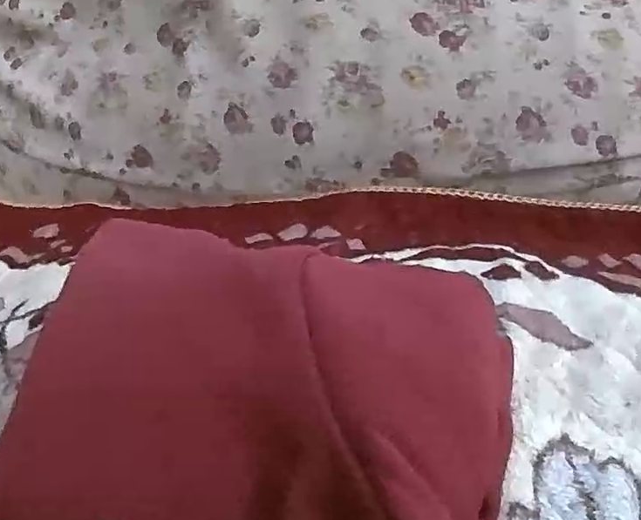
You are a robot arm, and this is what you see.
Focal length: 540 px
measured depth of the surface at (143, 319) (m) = 0.200
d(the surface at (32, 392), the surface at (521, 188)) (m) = 0.392
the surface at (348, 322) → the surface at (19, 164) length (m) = 0.550
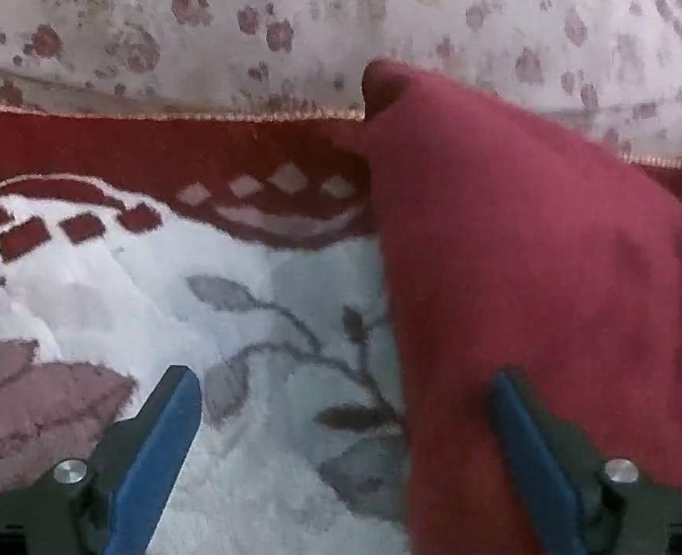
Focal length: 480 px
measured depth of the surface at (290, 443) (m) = 0.166
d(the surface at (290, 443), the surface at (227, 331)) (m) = 0.054
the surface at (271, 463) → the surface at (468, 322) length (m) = 0.083
